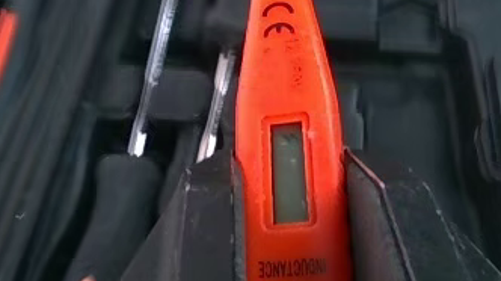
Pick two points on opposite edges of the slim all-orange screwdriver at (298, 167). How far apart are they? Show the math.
Real size ≈ 1.5 cm
Opposite edges: (242, 169), (342, 166)
Apparent size = √((342 − 242)² + (169 − 166)²) = 100 px
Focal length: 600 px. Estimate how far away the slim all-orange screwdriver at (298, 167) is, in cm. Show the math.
Distance from the camera = focal length × real size ÷ apparent size = 600 × 1.5 ÷ 100 = 9.0 cm
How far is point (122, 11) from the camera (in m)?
0.204
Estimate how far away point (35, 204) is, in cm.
16.1
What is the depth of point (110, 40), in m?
0.197
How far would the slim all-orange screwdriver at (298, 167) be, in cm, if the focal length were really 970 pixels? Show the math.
Distance from the camera = focal length × real size ÷ apparent size = 970 × 1.5 ÷ 100 = 14.6 cm
